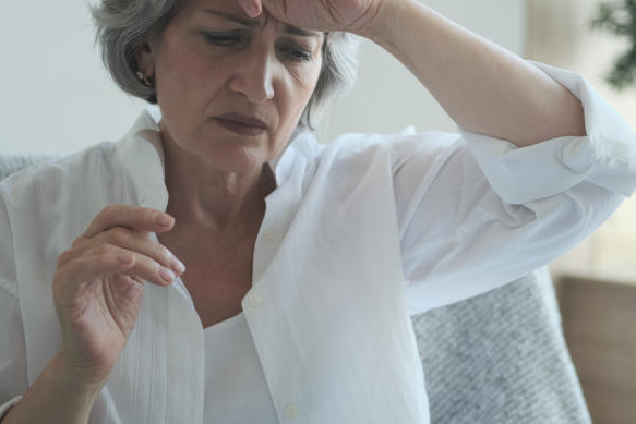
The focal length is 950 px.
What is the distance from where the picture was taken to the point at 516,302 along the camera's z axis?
1559mm

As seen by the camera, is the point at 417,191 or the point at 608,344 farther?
the point at 608,344

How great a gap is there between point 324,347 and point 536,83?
17.0 inches

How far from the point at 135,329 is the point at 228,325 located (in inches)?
4.5

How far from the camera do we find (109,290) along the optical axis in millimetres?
1104

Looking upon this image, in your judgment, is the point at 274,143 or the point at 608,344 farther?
the point at 608,344

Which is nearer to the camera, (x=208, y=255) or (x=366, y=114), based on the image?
(x=208, y=255)

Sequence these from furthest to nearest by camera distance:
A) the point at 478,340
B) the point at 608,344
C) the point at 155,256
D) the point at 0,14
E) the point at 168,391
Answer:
1. the point at 608,344
2. the point at 0,14
3. the point at 478,340
4. the point at 168,391
5. the point at 155,256

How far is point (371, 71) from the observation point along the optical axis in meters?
3.40

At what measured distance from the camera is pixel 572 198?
1167 mm

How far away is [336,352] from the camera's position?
48.9 inches

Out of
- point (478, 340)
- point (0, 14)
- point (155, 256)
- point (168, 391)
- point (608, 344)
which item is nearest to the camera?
point (155, 256)

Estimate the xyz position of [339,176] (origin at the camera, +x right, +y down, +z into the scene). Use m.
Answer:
(0.03, -0.05, 1.39)

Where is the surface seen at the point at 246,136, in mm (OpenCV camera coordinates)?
(-91, -96, 1222)

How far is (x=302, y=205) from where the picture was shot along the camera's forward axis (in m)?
1.32

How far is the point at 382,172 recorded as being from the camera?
4.38ft

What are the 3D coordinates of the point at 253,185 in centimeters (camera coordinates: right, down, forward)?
(-9, -4, 140)

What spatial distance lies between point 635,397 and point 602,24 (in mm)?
1175

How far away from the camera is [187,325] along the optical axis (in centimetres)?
121

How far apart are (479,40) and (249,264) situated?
17.3 inches

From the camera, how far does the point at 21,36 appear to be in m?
2.47

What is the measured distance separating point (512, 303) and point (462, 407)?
0.19 meters

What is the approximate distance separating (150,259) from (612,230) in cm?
251
